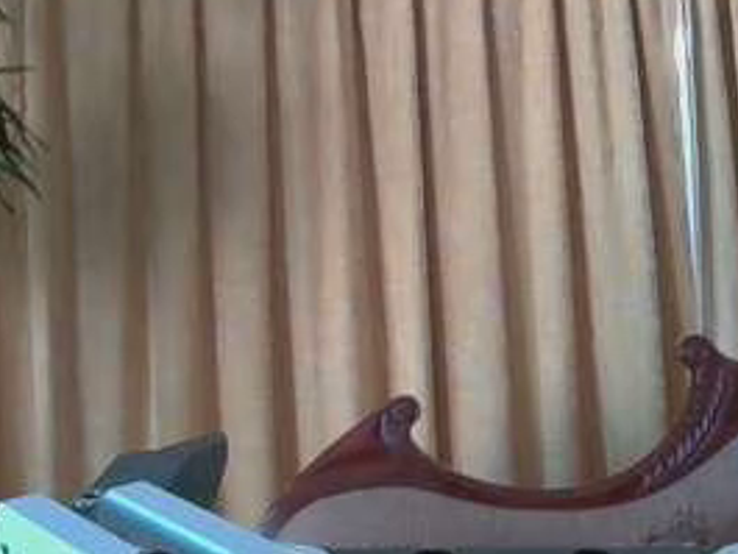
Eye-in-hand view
The surface at (458, 73) from the surface at (458, 441), distance (metres)?

It's about 0.87m.

Now find how far the surface at (37, 452) is from the surface at (185, 352). Report lengths in metres.

My estimate is 0.40m.

What depth would a depth sensor at the camera report for the surface at (151, 187) (metres)?

2.62m.

Is the surface at (458, 73) less than 6.4m from the camera? Answer yes or no.

Yes.

What's the z-distance of the surface at (324, 12) from the camera (metres)?

It's roughly 2.62m from the lens.

Can you tell how far the surface at (185, 352) is from the camera (metres)?

The surface at (185, 352) sits about 2.62m away.

